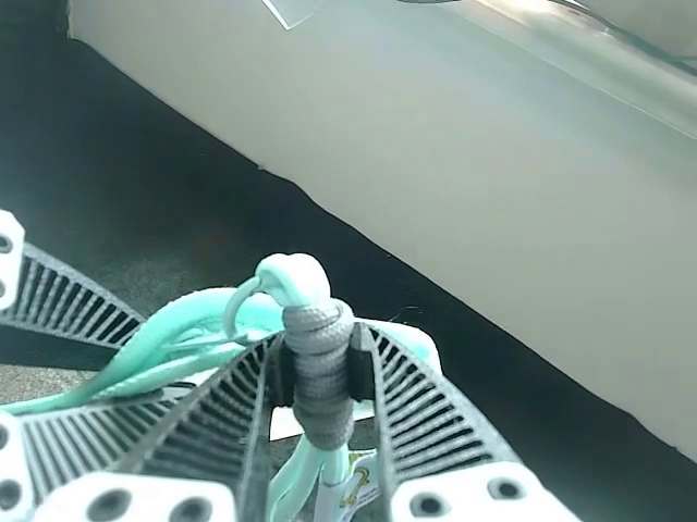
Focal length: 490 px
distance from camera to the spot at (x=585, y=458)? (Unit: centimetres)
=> 44.8 cm
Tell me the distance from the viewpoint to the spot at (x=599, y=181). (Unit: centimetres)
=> 35.7 cm
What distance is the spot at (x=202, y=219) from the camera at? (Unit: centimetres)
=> 54.4 cm
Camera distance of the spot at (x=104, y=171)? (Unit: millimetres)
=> 562 mm
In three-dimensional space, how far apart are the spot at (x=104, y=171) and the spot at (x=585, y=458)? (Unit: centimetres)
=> 57.4 cm
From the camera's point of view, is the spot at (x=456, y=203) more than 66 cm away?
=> no
